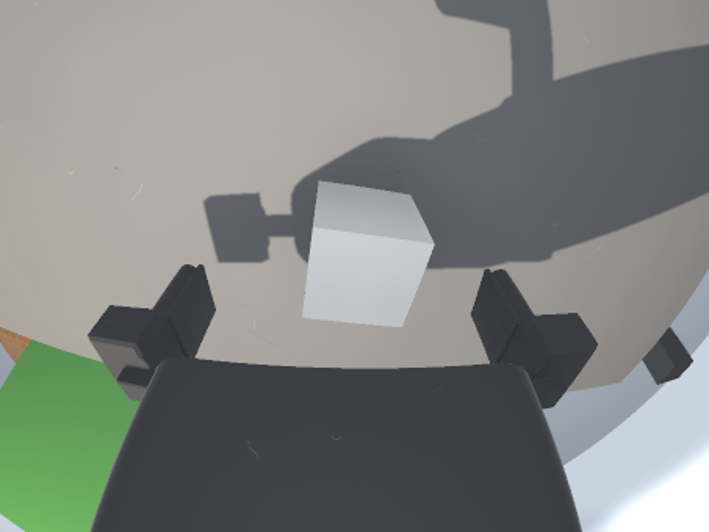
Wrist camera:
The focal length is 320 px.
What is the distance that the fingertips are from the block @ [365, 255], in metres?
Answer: 0.022 metres
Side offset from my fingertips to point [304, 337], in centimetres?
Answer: Left: 2.1 centimetres
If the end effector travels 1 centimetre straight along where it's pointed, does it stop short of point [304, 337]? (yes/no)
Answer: Yes
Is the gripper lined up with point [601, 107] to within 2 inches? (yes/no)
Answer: No
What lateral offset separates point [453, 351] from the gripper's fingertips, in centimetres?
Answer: Right: 6.8 centimetres
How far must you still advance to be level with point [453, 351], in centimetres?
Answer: 3.5 centimetres
